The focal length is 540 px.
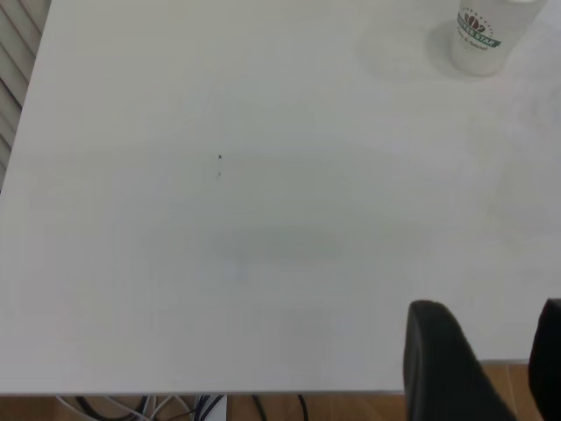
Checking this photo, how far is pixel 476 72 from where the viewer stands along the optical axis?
59.8cm

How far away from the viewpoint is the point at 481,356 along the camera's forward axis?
46.4cm

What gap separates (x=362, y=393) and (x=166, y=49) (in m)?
0.436

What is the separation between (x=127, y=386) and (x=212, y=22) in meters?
0.424

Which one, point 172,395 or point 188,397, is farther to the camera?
point 188,397

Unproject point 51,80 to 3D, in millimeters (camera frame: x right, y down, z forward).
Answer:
(-265, -154, 611)

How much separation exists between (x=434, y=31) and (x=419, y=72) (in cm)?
6.6

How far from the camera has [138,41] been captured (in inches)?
25.00

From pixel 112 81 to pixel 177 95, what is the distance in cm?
7.7

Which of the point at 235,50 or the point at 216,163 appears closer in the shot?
the point at 216,163

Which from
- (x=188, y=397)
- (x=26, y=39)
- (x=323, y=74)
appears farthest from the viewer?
(x=188, y=397)

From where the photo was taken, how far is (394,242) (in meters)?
0.512

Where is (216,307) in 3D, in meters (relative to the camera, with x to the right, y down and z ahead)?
(-0.064, 0.082, 0.487)

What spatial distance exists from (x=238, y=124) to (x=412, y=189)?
196 millimetres

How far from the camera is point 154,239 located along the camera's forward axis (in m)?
0.519

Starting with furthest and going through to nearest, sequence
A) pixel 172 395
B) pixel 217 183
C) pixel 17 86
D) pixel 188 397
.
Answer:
pixel 188 397, pixel 17 86, pixel 217 183, pixel 172 395

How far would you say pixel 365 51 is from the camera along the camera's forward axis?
622 millimetres

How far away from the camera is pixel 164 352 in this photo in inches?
18.53

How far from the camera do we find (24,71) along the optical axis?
79.3cm

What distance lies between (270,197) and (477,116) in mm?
240

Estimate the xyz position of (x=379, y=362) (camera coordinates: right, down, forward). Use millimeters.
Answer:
(80, 125, 463)

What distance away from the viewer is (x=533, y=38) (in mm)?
626

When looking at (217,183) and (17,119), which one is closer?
(217,183)
